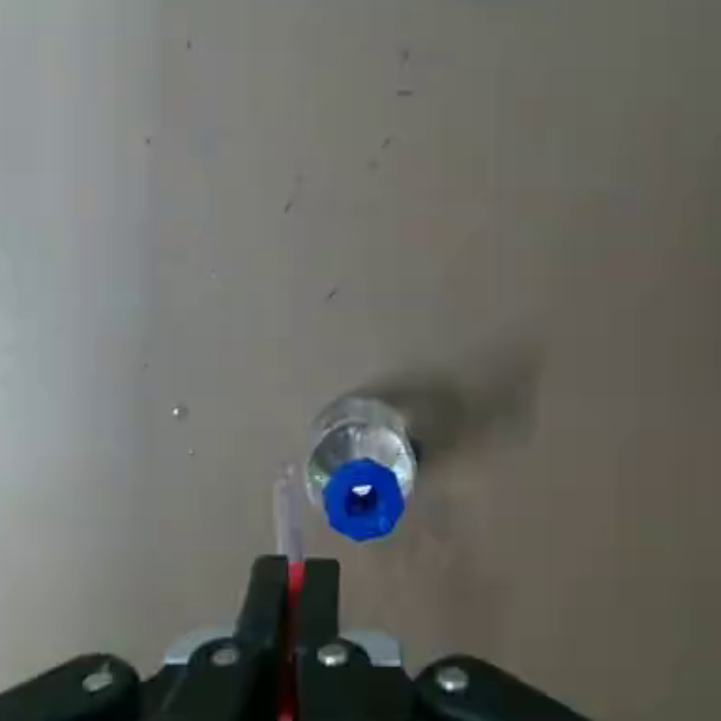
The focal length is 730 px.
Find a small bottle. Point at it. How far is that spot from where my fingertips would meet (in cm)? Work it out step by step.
Where the fingertips would meet: at (299, 594), depth ≈ 15.6 cm
Small bottle: at (360, 472), depth ≈ 31.8 cm
Ahead = object depth − fingertip depth = 31.8 − 15.6 = 16.2 cm
Right of the fingertips ≈ 1.8 cm
Down from the fingertips ≈ 0.3 cm
Straight-line distance = √(ahead² + right² + down²) = √(16.2² + 1.8² + 0.3²) = 16.3 cm
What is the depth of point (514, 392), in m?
0.42
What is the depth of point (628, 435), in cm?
42.6
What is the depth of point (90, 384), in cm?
41.8
